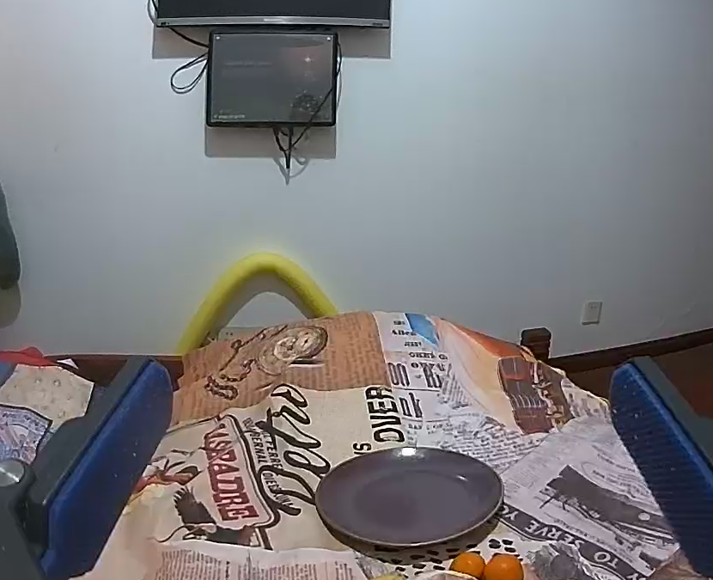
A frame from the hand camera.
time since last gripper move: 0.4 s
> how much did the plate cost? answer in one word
unknown
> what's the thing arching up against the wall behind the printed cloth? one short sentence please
it's a bent yellow tube that looks like a foam noodle.
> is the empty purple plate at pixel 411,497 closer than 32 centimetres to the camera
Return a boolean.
False
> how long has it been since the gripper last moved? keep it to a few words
0.4 seconds
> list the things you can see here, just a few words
plate, orange fruits, printed cloth, screens, cables, yellow tube, wall outlet
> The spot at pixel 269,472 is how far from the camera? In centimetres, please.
59 centimetres.
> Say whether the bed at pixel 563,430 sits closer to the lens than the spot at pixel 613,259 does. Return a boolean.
True
